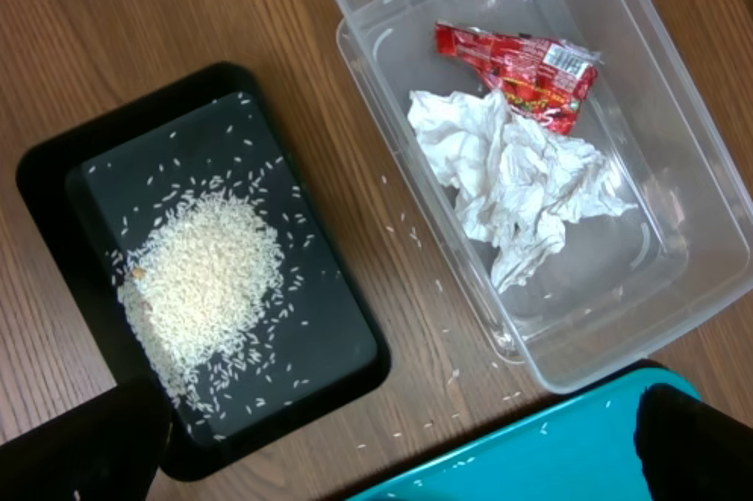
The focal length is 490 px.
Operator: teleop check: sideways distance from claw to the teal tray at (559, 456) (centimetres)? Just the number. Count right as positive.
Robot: +13.1
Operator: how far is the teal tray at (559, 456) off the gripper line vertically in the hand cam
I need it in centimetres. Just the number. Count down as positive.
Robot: +28.3
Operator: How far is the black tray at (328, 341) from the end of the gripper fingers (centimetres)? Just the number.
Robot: 31.9
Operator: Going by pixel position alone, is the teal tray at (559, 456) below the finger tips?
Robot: yes
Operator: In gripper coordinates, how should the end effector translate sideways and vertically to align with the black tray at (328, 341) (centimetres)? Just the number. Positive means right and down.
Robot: [-6.3, +18.6]
